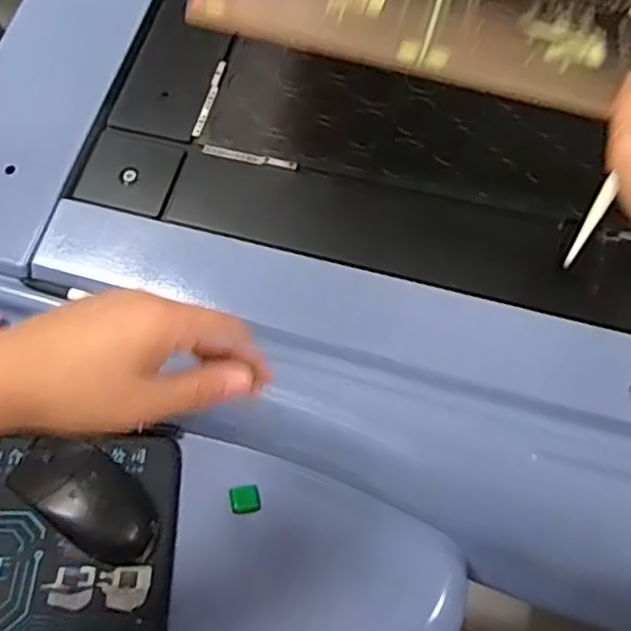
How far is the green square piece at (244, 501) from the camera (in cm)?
50.2
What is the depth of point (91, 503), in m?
0.465
